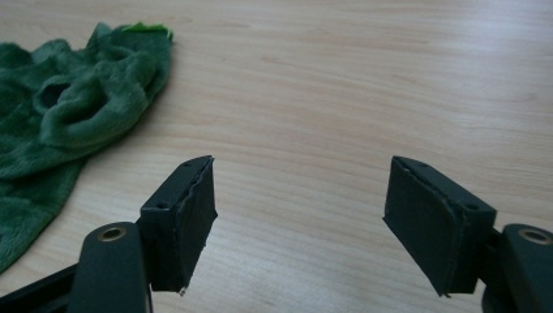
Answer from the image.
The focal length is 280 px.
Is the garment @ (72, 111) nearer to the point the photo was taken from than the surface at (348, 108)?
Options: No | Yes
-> Yes
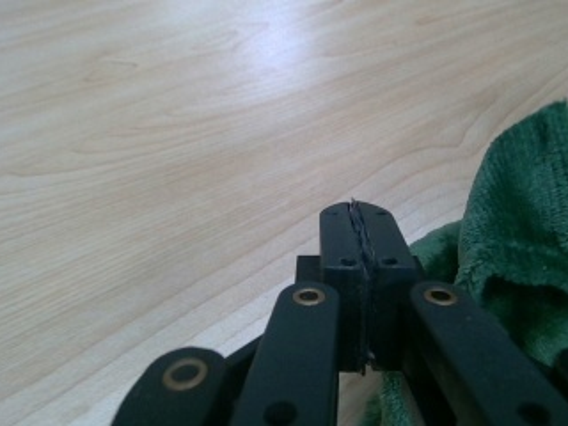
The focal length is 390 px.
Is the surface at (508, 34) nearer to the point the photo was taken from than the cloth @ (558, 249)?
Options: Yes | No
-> No
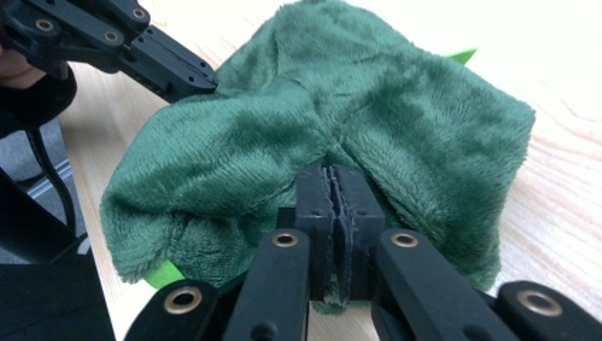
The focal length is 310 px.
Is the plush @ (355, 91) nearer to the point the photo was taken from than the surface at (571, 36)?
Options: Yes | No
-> Yes
